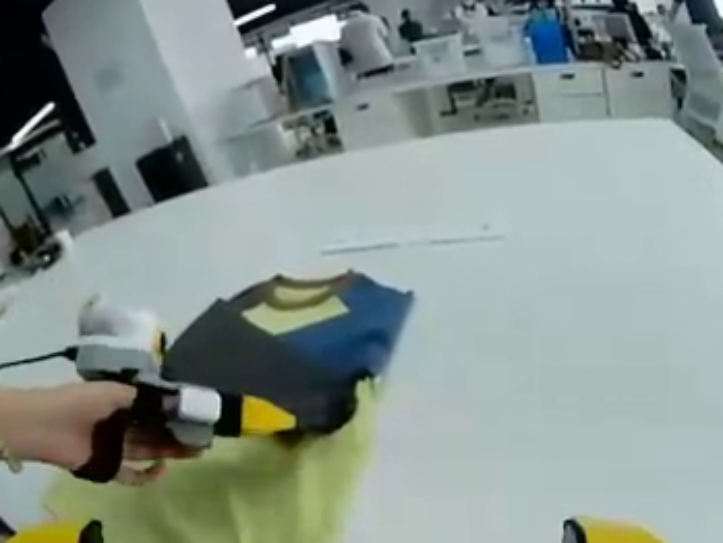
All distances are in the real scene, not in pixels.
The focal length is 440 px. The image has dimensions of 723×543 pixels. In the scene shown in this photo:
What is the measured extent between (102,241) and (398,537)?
1.521 m

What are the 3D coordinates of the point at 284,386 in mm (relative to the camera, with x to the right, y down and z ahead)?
(-78, 116, 431)

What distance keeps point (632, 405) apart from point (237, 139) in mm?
3153

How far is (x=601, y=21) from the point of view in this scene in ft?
10.109

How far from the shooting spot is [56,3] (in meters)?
2.412

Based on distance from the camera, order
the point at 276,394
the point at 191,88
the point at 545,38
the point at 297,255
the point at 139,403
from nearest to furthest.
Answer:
the point at 139,403
the point at 276,394
the point at 297,255
the point at 545,38
the point at 191,88

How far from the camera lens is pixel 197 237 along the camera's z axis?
1001mm

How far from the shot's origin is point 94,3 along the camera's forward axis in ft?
7.786

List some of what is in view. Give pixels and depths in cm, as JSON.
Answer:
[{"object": "white tabletop", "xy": [630, 394], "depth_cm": 30.6}]

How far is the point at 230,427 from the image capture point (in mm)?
302

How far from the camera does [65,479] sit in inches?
15.49

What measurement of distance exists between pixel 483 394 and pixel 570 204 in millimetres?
397

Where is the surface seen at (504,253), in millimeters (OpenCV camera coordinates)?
(185, -26, 550)

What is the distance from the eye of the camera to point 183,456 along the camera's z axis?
12.40 inches

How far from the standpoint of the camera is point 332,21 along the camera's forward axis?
466.0 cm

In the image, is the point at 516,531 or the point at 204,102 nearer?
the point at 516,531

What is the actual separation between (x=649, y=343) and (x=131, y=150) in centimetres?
353.8

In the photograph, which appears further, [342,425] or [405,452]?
[342,425]
